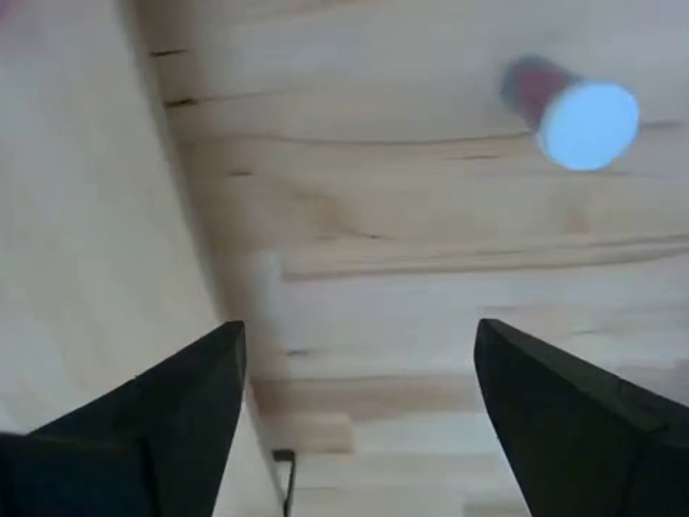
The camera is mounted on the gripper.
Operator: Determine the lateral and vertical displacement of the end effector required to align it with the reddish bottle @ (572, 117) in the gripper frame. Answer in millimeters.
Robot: right by 63 / up by 47
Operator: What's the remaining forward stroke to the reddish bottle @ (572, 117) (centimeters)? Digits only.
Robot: 4.8
